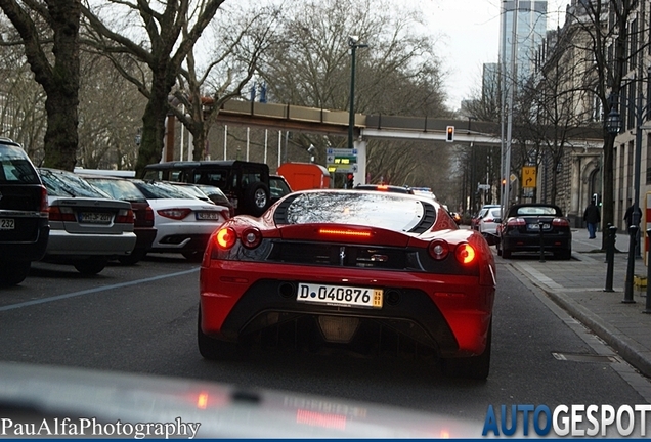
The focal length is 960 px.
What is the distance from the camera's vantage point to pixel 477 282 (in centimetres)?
608

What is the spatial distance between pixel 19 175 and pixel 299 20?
54475mm

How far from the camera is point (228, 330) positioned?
6.17 meters

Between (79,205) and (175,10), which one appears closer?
(79,205)

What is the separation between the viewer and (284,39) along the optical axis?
153 ft

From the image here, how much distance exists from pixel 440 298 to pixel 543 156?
4200 centimetres

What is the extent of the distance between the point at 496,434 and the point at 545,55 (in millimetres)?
33367

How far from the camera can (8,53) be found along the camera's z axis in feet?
122

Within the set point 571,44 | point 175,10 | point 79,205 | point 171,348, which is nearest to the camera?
point 171,348

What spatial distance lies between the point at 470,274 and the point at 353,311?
0.79 m

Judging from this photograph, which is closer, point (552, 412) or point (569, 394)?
point (552, 412)

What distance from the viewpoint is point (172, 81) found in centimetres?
3303

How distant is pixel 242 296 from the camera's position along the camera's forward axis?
6.11 m

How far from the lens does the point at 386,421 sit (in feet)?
9.59

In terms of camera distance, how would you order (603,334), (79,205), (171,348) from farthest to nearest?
(79,205) → (603,334) → (171,348)

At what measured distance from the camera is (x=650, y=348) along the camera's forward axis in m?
8.11

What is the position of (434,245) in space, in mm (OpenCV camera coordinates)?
(692, 153, 6113)

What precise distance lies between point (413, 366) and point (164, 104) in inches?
1102

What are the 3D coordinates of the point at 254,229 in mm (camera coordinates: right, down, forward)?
(-465, 57, 6297)

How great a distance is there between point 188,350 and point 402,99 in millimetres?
69366

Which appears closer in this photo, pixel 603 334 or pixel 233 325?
pixel 233 325

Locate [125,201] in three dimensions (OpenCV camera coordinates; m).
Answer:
(-3.01, -0.30, 14.47)

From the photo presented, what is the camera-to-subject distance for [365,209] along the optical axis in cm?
684
